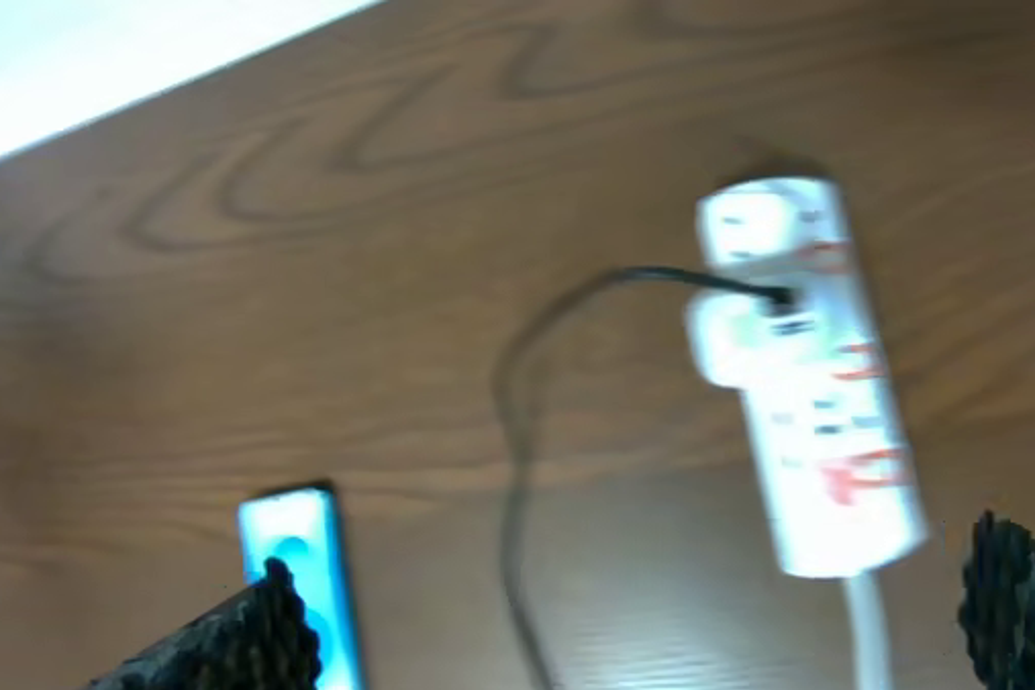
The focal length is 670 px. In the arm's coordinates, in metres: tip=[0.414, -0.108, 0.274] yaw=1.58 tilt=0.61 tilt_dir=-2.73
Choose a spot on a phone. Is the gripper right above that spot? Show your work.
Phone: at (288, 529)
Where the gripper would land: (751, 491)
Offset right in the image ≈ -0.305 m
Offset up in the image ≈ -0.032 m
Image right, in the arm's axes = (cos(yaw), sin(yaw)) = (cos(1.58), sin(1.58)) = (-0.009, 1.000)
Image up, in the arm's axes = (-sin(yaw), cos(yaw)) = (-1.000, -0.009)
Move = offset right · image right + offset up · image up = -0.305 · (-0.009, 1.000) + (-0.032) · (-1.000, -0.009) = (0.035, -0.305) m
New position = tip + move = (0.414, -0.108) + (0.035, -0.305) = (0.449, -0.413) m
Distance to move = √(0.035² + (-0.305)²) = 0.307 m
Lined up (within 0.02 m)? 0.307 ≥ 0.02, so no
